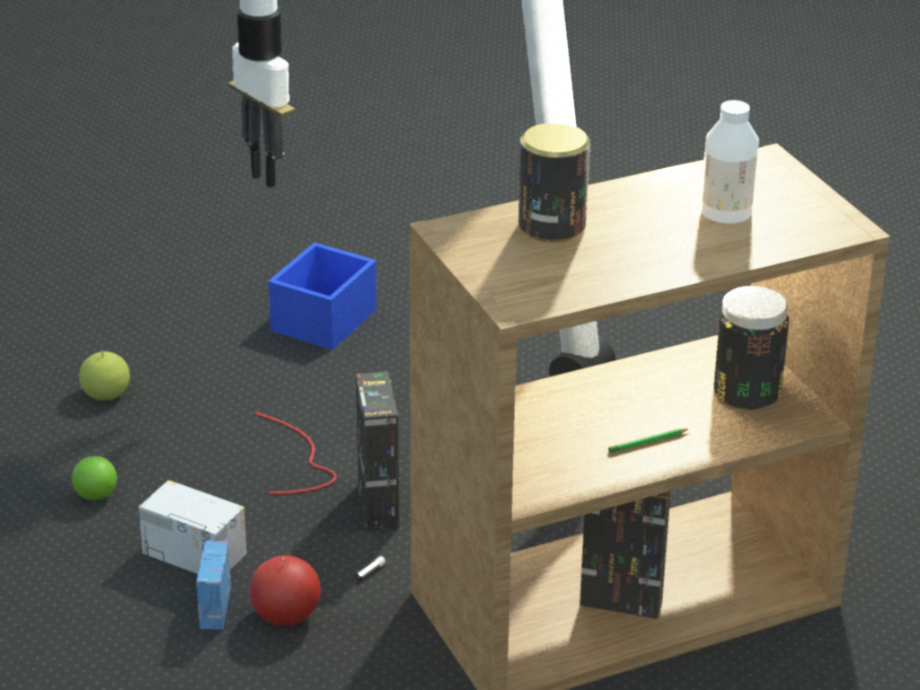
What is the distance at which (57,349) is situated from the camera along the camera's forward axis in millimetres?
3116

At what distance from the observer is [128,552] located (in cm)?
273.1

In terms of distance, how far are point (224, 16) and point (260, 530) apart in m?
1.560

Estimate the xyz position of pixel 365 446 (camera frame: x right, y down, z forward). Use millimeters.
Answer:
(-117, 125, 2701)

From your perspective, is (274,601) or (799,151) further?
(799,151)

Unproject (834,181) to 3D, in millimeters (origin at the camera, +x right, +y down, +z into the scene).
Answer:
(607, -265, 3552)

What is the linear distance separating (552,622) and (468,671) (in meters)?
0.126

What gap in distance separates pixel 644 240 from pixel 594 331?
0.375 m

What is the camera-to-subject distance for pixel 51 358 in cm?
309.8

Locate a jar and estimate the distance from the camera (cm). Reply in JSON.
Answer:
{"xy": [751, 348], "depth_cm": 248.2}

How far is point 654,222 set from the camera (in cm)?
239.6

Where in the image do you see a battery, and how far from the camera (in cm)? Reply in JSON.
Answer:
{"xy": [370, 569], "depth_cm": 269.3}

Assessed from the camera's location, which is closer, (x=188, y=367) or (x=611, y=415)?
(x=611, y=415)

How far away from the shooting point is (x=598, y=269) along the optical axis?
2312 millimetres

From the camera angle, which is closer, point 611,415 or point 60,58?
point 611,415

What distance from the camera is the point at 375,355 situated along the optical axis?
122.48 inches

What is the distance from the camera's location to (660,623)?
8.525ft

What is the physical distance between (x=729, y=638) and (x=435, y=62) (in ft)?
5.269

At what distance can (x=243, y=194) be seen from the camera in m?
3.500
